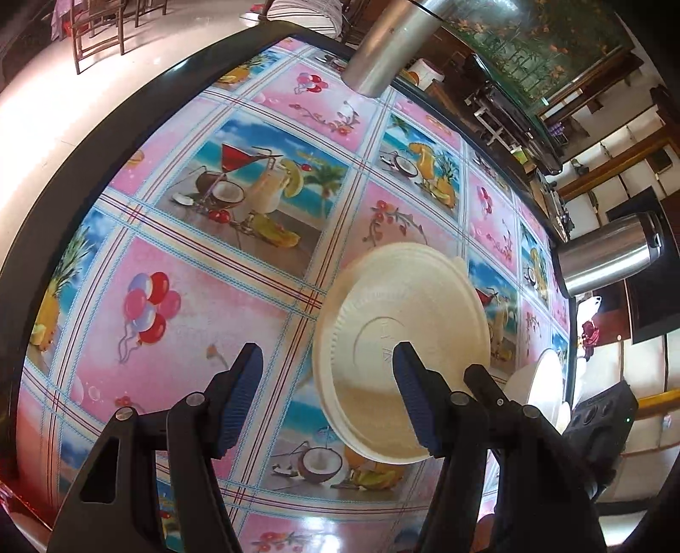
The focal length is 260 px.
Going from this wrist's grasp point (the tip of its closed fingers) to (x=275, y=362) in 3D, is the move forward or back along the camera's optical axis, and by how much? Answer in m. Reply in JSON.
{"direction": "forward", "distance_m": 0.032}

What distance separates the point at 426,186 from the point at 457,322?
0.545ft

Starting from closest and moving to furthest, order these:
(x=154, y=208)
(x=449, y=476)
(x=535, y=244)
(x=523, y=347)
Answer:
(x=449, y=476), (x=154, y=208), (x=523, y=347), (x=535, y=244)

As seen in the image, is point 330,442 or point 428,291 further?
point 428,291

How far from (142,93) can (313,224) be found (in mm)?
235

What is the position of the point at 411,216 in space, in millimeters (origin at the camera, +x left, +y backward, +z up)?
(-85, -248, 62)

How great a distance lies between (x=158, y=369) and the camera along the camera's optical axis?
0.13 meters

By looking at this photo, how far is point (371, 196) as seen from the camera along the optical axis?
23.4 cm

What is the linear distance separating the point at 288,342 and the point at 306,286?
1.63 inches

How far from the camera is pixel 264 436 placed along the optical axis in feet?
0.48

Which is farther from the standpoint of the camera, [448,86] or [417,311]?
[448,86]

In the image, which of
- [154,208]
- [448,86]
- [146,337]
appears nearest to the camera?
[146,337]

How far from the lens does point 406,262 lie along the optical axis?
0.17m

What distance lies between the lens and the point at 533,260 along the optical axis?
0.36 meters

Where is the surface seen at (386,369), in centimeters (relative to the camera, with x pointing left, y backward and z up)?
(-4.3, -17.7, -6.5)

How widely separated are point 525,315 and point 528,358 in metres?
0.06

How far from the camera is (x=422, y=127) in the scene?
1.042ft

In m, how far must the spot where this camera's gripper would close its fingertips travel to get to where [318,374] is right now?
0.01

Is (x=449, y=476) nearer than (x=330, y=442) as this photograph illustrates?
Yes

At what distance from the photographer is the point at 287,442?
5.87 inches

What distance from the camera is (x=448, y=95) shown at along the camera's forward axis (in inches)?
54.39

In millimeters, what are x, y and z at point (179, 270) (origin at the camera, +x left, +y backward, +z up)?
(96, -153, 5)

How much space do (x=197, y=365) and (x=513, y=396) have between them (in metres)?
0.29

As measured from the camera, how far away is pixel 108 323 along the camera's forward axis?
0.405ft

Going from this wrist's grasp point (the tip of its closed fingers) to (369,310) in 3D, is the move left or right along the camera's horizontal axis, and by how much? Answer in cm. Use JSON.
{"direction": "right", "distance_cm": 3.0}

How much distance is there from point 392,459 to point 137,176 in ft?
0.85

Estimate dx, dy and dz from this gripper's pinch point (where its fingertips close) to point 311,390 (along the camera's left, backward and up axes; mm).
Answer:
(10, -35, -40)
